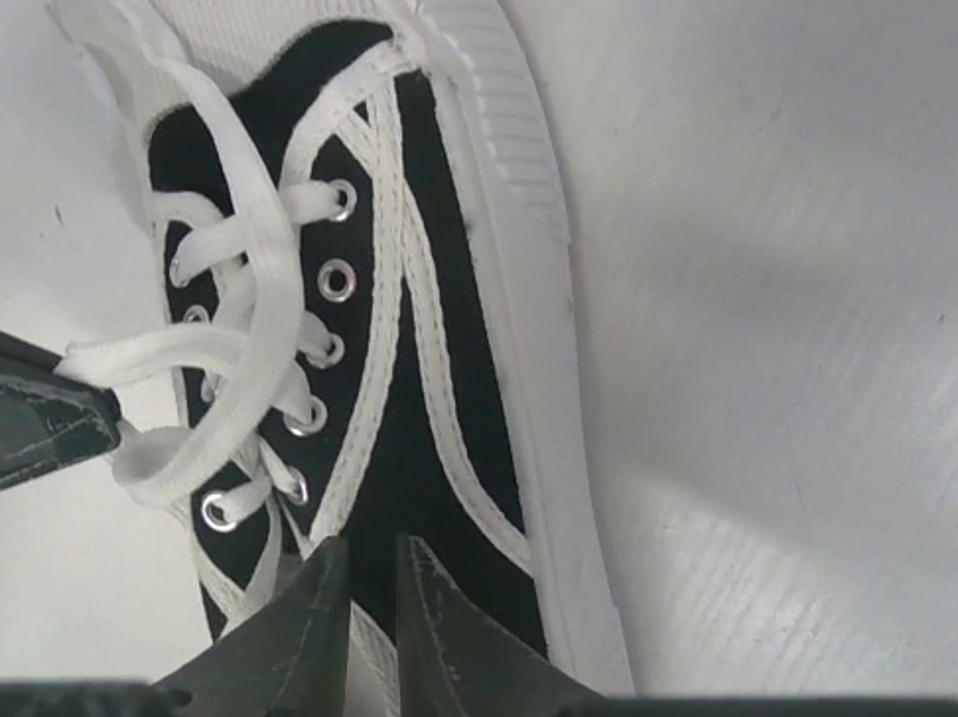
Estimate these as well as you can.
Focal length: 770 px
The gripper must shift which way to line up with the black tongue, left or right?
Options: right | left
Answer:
left
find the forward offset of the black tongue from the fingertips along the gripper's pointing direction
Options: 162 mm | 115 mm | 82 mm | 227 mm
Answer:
82 mm
